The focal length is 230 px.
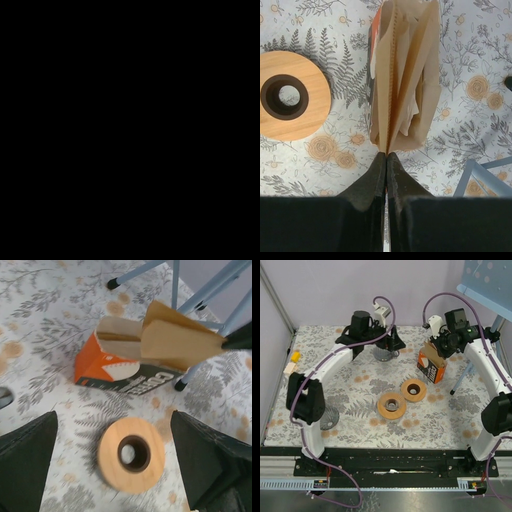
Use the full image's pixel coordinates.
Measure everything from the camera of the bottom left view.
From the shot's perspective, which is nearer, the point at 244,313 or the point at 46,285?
the point at 46,285

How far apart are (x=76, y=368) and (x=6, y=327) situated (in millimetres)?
131

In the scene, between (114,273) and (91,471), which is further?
(114,273)

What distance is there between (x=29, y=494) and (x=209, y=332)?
0.214m

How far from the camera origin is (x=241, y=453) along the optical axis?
7.9cm

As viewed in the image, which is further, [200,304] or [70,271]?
[200,304]

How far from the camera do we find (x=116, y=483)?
337mm

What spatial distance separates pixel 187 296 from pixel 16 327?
0.437m

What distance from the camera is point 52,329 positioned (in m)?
0.393

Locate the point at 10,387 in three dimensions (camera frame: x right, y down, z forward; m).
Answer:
(-0.174, 0.002, 0.333)

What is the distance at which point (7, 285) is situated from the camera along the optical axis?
14.90 inches

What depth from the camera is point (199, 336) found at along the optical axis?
236 mm

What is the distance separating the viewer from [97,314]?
1.467 ft

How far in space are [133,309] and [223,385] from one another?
28.2cm

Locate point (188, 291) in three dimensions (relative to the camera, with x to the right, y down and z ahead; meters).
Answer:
(0.165, -0.252, 0.606)

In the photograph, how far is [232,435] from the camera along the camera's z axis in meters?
0.517

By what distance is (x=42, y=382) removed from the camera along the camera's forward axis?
1.172ft
